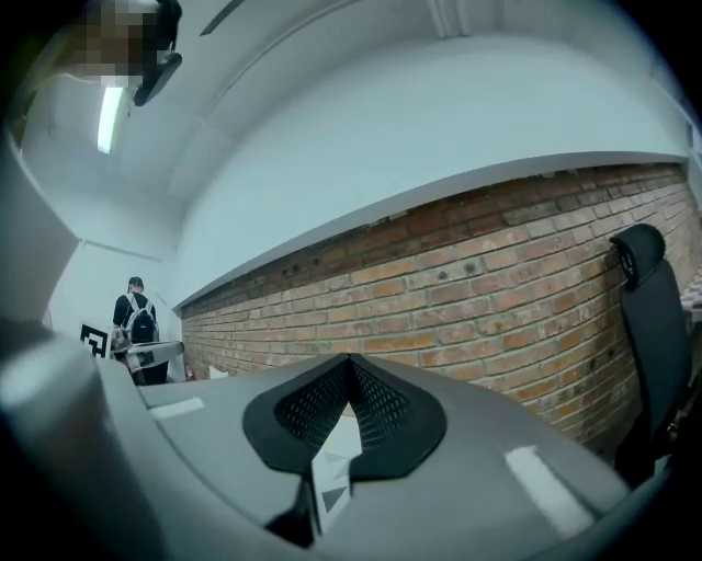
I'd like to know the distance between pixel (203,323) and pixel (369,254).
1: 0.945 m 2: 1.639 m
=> 2
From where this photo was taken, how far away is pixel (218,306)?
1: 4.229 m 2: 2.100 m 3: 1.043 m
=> 3
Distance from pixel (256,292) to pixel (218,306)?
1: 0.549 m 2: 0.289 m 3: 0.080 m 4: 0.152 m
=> 1
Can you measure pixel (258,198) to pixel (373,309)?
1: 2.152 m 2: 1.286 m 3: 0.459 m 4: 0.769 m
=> 4
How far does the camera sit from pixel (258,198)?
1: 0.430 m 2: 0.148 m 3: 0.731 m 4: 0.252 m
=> 3
